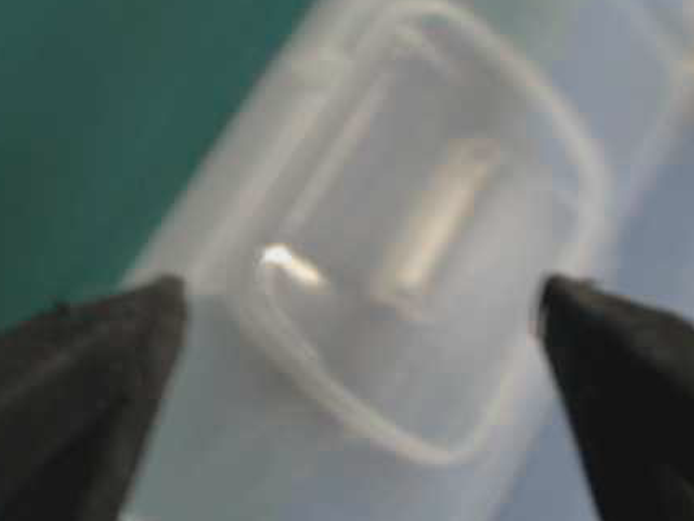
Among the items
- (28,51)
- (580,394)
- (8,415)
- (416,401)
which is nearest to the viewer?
(8,415)

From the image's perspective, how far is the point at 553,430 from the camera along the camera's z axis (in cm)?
43.5

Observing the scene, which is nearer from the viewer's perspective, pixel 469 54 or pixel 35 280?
pixel 35 280

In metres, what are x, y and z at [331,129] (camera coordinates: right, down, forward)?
(-0.006, -0.052, 0.407)

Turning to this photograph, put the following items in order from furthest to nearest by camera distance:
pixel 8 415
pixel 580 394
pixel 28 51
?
pixel 28 51
pixel 580 394
pixel 8 415

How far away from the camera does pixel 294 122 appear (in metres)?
0.397

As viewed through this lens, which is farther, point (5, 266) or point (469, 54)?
point (469, 54)

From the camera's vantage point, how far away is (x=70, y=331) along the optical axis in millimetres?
130

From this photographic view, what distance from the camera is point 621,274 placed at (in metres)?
0.466

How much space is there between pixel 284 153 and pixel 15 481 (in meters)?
0.294

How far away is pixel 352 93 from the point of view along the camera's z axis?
1.363ft

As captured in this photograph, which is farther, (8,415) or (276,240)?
(276,240)

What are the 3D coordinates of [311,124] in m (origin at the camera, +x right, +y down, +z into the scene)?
(-0.014, -0.053, 0.402)

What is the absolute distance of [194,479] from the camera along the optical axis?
36.7 cm

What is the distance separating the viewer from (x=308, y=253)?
1.298 ft

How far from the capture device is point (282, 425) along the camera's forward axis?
386 millimetres

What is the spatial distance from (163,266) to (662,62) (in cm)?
28.0

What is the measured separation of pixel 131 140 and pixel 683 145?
27.5cm

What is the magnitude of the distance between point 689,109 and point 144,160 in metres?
0.280

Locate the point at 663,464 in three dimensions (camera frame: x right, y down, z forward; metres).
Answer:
(0.041, 0.026, 0.132)

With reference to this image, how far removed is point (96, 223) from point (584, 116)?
0.249 m

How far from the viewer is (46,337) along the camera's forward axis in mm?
126

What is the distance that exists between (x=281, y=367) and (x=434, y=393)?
0.070 metres
